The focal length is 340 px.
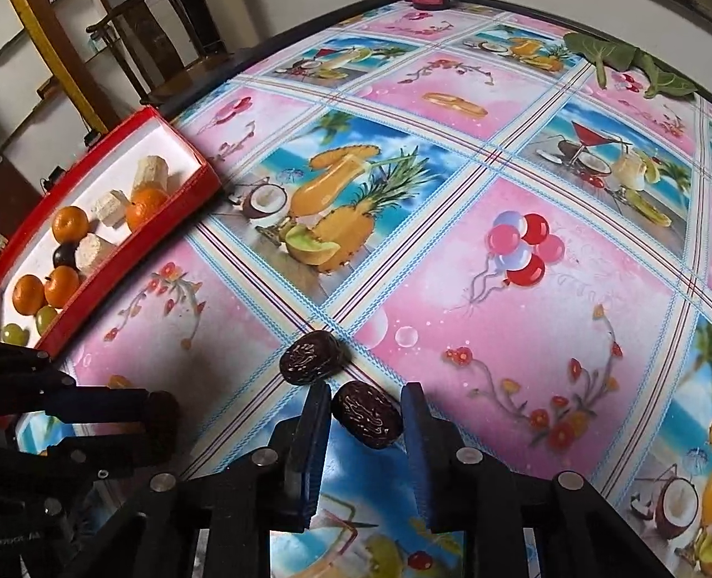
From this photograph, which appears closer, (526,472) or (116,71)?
(526,472)

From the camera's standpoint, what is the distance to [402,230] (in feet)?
0.577

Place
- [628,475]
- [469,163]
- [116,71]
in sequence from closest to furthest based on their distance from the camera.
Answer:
[628,475], [469,163], [116,71]

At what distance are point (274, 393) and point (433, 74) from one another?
28.5 centimetres

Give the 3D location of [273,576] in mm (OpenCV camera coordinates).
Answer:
(-36, 121, 104)

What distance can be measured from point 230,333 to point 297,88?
0.244 meters

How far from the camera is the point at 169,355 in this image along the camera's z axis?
0.548 feet

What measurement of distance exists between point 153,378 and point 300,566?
124mm

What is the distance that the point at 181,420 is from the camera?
0.483ft

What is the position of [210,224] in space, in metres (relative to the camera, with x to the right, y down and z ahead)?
(-0.097, -0.044, 0.211)

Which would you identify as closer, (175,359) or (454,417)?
(454,417)

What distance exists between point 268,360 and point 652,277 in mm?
206

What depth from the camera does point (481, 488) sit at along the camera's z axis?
64 millimetres

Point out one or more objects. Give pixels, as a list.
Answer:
- wooden chair (153,33)

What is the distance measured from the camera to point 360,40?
1.080 ft

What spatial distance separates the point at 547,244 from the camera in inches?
6.10

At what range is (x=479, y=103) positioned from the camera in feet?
0.737

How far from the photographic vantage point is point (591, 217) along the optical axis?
15.8 centimetres
